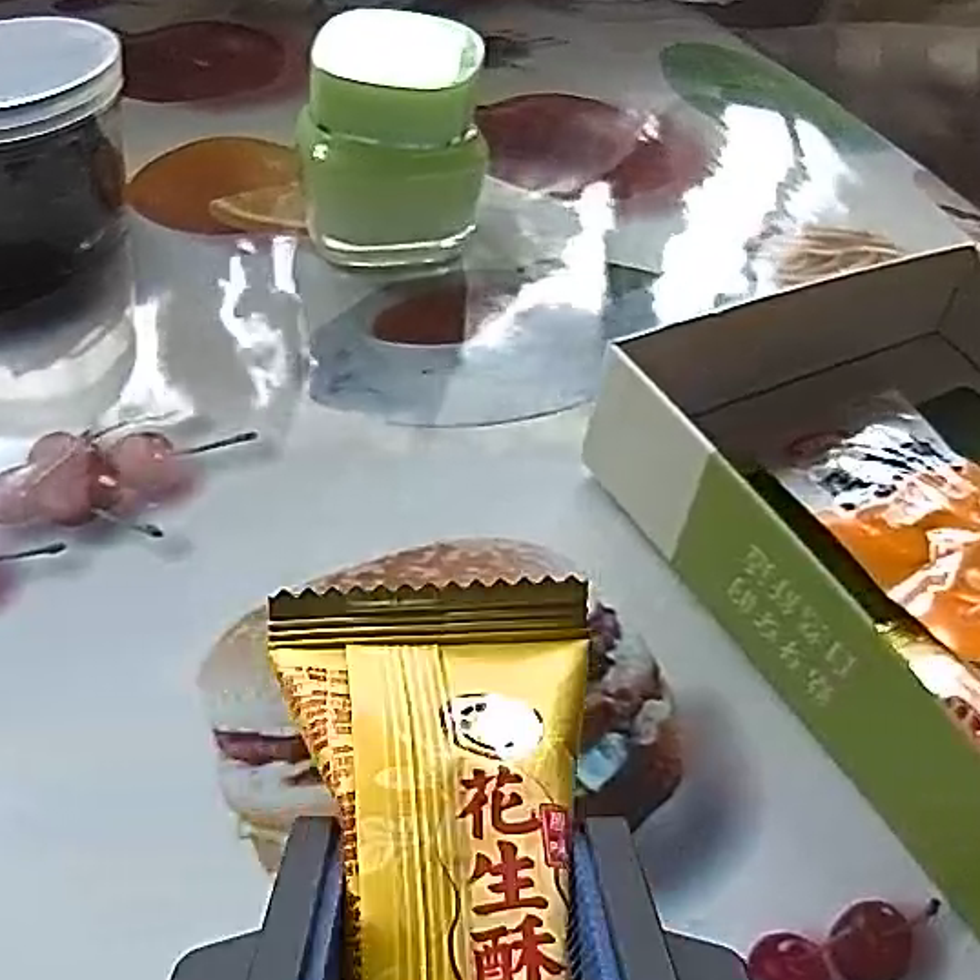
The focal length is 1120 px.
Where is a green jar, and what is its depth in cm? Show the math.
Pixel: (394, 132)
Edges: (301, 140), (483, 140)
Apparent size = 483 - 301 = 182 px
Physical size ~ 5.1 cm
Distance = focal length * physical size / apparent size = 1120 * 5.1 / 182 = 31.4 cm
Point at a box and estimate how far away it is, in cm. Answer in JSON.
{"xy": [749, 605], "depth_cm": 23.1}
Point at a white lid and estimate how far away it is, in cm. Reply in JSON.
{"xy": [8, 75], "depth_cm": 27.3}
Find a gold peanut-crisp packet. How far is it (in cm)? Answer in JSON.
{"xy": [458, 806], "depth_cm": 11.5}
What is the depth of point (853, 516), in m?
0.252
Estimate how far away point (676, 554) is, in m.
0.250
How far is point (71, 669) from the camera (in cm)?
22.1
